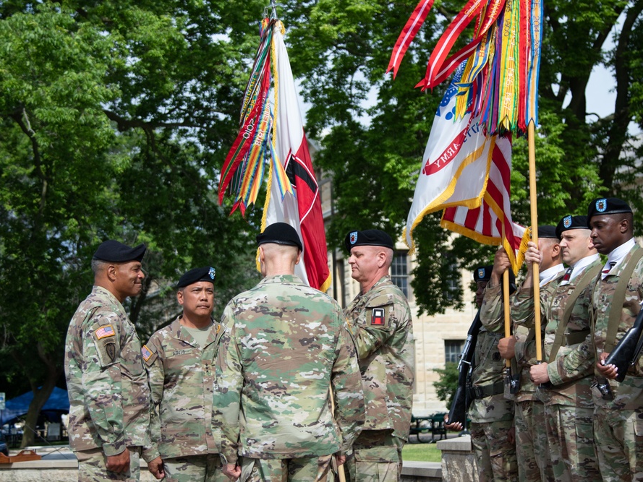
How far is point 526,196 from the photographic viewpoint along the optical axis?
57.7ft

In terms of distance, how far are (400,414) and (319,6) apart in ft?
46.0

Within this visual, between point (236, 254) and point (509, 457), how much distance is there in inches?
673

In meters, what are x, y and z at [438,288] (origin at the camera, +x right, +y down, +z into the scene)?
(2.82, 1.15, 21.38)

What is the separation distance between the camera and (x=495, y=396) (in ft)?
25.9

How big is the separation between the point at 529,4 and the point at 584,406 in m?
3.57

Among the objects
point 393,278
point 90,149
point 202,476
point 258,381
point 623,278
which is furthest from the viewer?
point 393,278

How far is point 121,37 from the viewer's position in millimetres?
18576

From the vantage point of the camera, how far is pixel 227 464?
16.4 ft

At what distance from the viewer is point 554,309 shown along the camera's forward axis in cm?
699

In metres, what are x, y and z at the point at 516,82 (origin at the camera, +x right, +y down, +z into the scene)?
(1.68, -1.37, 7.63)

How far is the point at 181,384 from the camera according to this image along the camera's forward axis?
7.35 m

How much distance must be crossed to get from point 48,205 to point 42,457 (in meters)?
7.11

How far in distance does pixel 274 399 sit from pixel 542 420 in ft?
9.58

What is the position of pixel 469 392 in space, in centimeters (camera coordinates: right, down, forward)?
(136, 140, 821)

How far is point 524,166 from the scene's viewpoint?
56.8ft

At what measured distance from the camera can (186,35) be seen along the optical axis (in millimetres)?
20808

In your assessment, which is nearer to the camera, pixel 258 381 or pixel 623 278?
pixel 258 381

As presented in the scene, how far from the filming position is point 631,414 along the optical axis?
5.80 meters

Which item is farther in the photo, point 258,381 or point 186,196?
point 186,196

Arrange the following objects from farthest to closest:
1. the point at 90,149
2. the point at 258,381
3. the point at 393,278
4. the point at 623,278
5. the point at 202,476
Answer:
the point at 393,278
the point at 90,149
the point at 202,476
the point at 623,278
the point at 258,381

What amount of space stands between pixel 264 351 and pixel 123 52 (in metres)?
15.2

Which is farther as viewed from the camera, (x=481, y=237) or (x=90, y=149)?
(x=90, y=149)
